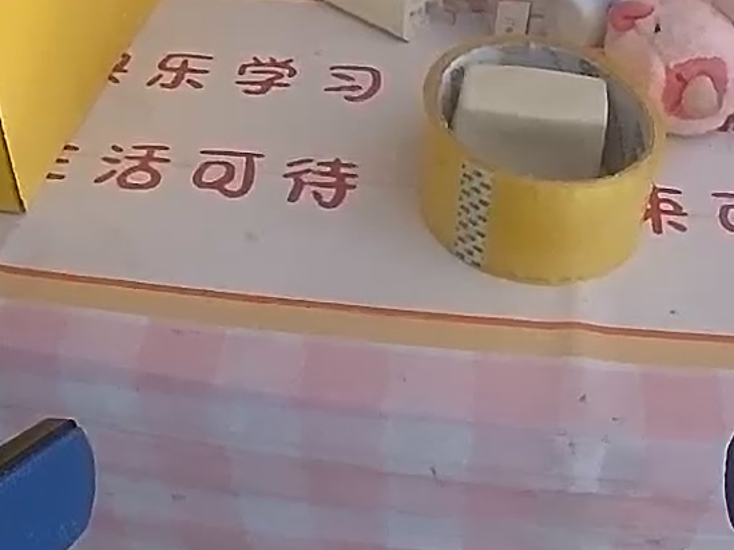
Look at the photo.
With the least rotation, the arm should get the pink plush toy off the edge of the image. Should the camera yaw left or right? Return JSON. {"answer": "left"}
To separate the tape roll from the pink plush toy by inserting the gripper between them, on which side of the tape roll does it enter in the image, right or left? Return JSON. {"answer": "right"}
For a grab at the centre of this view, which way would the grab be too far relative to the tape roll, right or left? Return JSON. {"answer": "left"}
